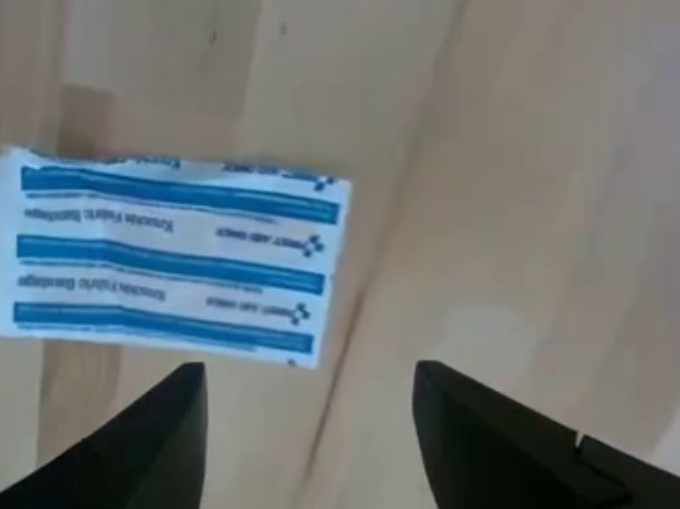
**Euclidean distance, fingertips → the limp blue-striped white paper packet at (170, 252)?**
2.6 inches

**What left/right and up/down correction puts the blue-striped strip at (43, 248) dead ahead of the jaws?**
left by 2.7 inches, up by 0.5 inches

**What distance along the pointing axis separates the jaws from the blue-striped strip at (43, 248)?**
2.2 inches

